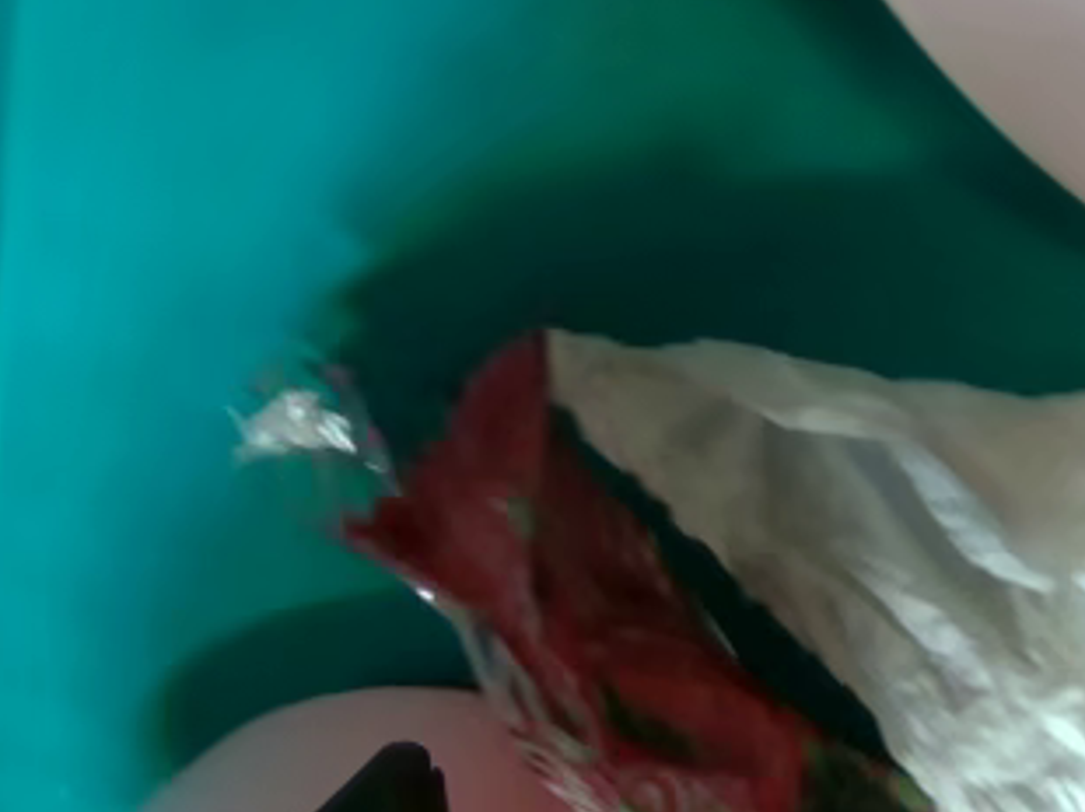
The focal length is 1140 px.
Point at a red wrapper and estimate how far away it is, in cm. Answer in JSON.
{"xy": [656, 733], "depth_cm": 11.3}
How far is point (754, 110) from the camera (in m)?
0.119
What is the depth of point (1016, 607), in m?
0.115
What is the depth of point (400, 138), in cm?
12.6
